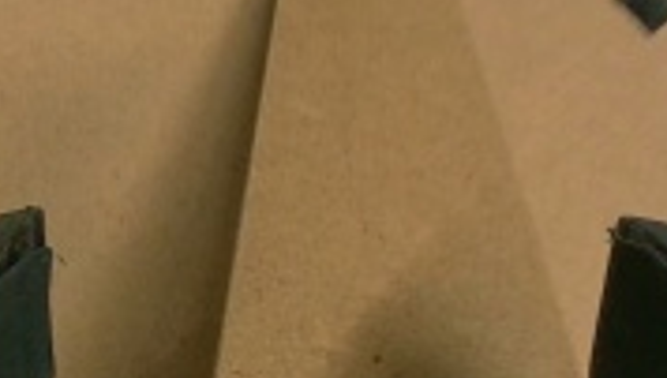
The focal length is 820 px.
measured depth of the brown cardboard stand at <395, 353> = 98 millimeters
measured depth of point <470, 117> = 160 millimeters
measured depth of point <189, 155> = 157 millimeters
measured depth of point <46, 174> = 144 millimeters
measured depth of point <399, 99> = 157 millimeters
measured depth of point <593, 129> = 202 millimeters
